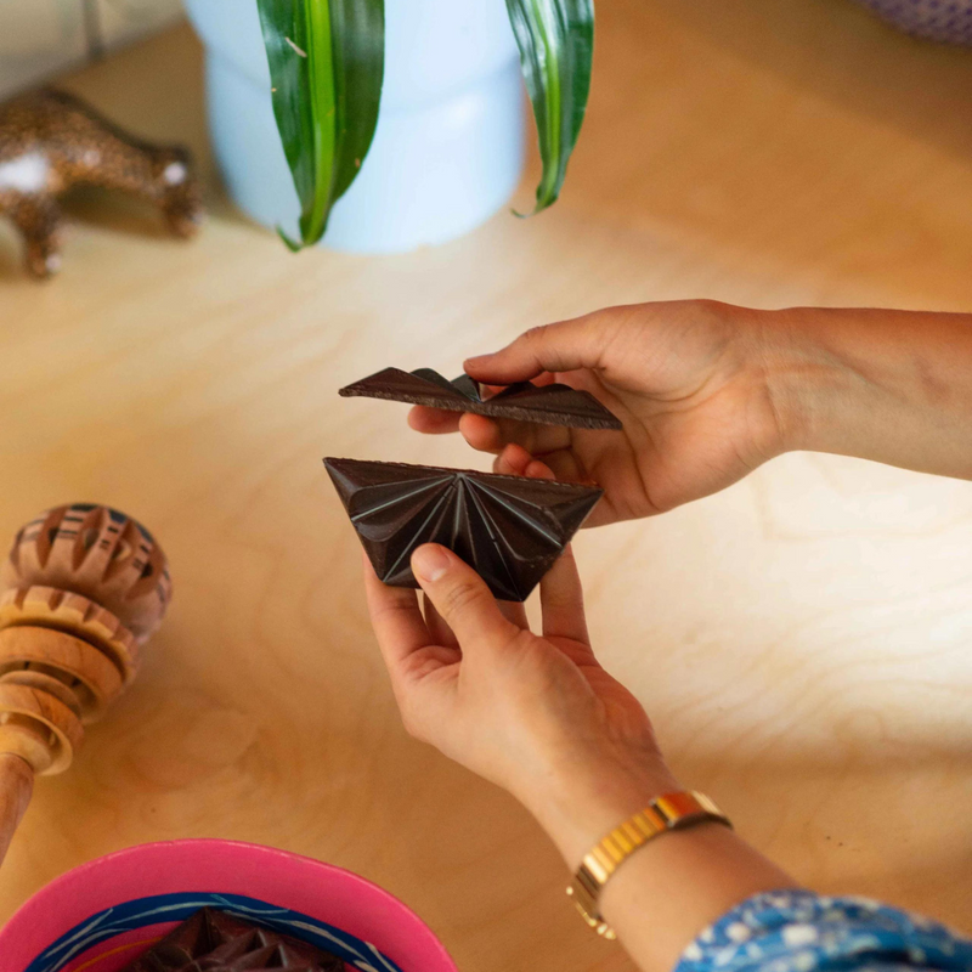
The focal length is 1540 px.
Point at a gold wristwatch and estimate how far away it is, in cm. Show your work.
Position in the image: (631, 842)
Opposite edges: (574, 900), (702, 794)
Span in the image = sqrt((702 - 574)^2 + (900 - 794)^2) = 166 px
Actual span ≈ 5.2 cm
Distance from the camera = focal length * actual span / span in the image = 1540 * 5.2 / 166 = 48.2 cm
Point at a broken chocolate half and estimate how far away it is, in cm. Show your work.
Position in the image: (486, 402)
Opposite edges: (343, 388), (620, 422)
Span in the image = sqrt((620 - 343)^2 + (422 - 388)^2) = 279 px
Actual span ≈ 10.2 cm
Distance from the camera = focal length * actual span / span in the image = 1540 * 10.2 / 279 = 56.3 cm
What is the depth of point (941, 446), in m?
0.60
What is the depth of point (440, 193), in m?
0.75
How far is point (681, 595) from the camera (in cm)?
64.8
